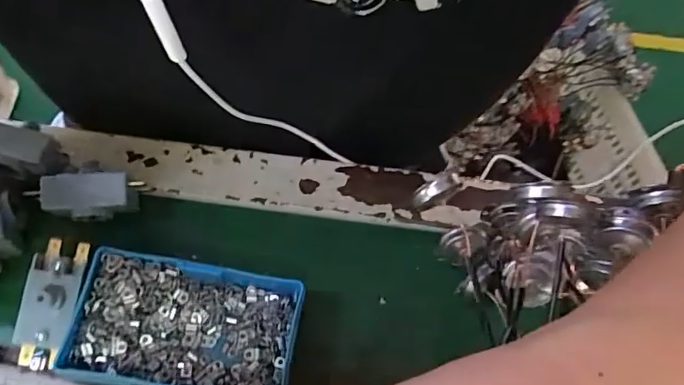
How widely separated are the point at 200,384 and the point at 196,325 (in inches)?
1.30

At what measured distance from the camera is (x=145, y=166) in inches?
12.54

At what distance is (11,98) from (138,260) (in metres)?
1.047

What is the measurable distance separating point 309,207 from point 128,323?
0.125m

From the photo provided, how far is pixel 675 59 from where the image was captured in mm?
1146

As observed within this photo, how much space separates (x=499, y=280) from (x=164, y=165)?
211 mm

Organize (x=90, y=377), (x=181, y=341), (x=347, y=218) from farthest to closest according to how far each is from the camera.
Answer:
1. (x=347, y=218)
2. (x=181, y=341)
3. (x=90, y=377)

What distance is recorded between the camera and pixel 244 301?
285 millimetres

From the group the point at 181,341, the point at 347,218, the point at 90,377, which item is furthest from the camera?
the point at 347,218

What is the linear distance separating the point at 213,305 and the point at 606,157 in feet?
2.680

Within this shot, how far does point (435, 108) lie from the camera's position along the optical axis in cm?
33.2

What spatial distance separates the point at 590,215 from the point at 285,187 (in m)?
0.172

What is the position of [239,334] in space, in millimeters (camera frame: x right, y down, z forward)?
(-56, 78, 272)

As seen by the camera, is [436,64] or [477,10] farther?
[436,64]

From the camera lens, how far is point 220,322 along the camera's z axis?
0.276 meters

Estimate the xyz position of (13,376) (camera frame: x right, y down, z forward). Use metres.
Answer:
(-0.174, 0.097, 0.253)

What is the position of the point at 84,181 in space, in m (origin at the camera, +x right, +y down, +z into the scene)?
(-0.145, -0.006, 0.282)

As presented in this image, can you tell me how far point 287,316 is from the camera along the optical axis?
10.94 inches

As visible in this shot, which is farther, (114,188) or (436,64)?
(436,64)

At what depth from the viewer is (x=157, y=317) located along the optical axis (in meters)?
0.270

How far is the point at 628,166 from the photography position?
0.882m

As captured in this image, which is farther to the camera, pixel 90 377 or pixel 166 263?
pixel 166 263

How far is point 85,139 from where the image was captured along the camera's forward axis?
0.319 m
